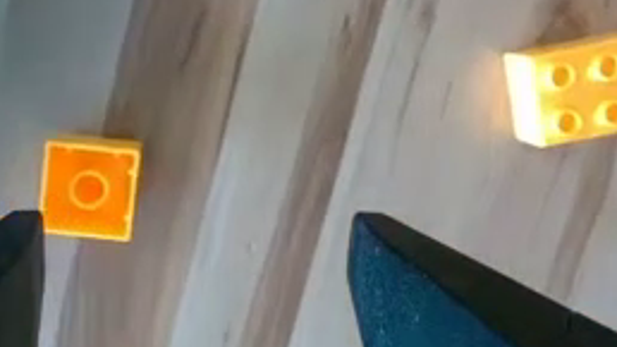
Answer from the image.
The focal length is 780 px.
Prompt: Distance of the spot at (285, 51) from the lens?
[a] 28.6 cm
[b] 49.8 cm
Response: a

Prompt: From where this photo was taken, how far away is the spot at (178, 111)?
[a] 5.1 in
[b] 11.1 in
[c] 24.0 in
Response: b

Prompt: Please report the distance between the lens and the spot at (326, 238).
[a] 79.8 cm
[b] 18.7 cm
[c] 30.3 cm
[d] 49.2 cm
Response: c

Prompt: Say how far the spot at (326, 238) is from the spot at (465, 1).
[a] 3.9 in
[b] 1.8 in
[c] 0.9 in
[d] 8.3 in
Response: a

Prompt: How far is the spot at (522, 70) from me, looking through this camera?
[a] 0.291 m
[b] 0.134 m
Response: a

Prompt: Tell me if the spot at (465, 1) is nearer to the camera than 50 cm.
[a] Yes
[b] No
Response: a

